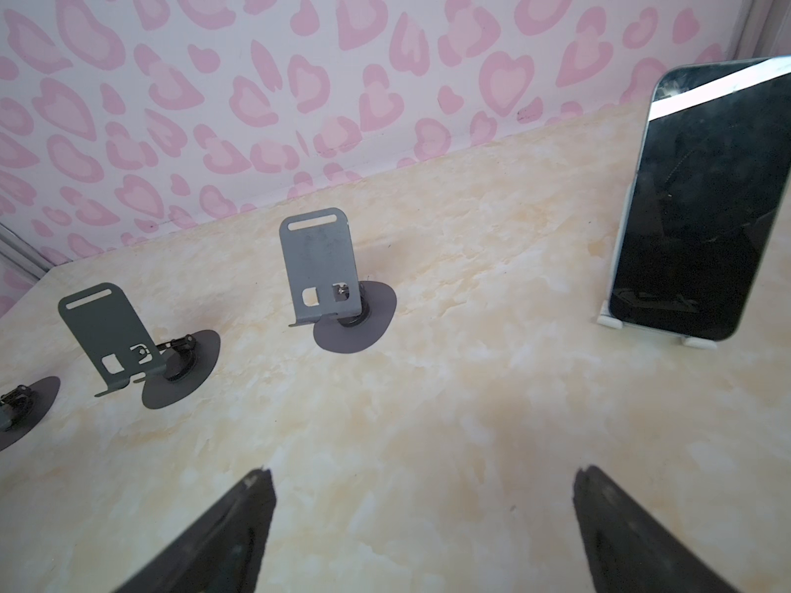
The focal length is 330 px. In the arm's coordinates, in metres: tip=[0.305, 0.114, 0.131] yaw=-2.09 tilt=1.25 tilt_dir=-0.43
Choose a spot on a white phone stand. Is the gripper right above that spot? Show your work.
White phone stand: pixel (612, 320)
Going straight down, the gripper lands at: (482, 559)
Offset right in the image: about 0.112 m
Offset up in the image: about 0.122 m
Image right, in the arm's axes = (cos(yaw), sin(yaw)) = (cos(-2.09), sin(-2.09)) = (-0.496, -0.868)
Image up, in the arm's axes = (-sin(yaw), cos(yaw)) = (0.868, -0.496)
Move = offset right * image right + offset up * image up = 0.112 * (-0.496, -0.868) + 0.122 * (0.868, -0.496) = (0.050, -0.158) m
New position = tip + move = (0.305, 0.114) + (0.050, -0.158) = (0.355, -0.044) m
Distance to move = sqrt(0.050^2 + (-0.158)^2) = 0.166 m
Lined up (within 0.02 m)? 0.166 >= 0.02, so no
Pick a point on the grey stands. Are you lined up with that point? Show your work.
Grey stands: pixel (319, 267)
Going straight down, the gripper lands at: (482, 559)
Offset right in the image: about -0.096 m
Offset up in the image: about 0.174 m
Image right, in the arm's axes = (cos(yaw), sin(yaw)) = (cos(-2.09), sin(-2.09)) = (-0.496, -0.868)
Image up, in the arm's axes = (-sin(yaw), cos(yaw)) = (0.868, -0.496)
Move = offset right * image right + offset up * image up = -0.096 * (-0.496, -0.868) + 0.174 * (0.868, -0.496) = (0.199, -0.003) m
New position = tip + move = (0.305, 0.114) + (0.199, -0.003) = (0.504, 0.111) m
Distance to move = sqrt(0.199^2 + (-0.003)^2) = 0.199 m
Lined up (within 0.02 m)? 0.199 >= 0.02, so no
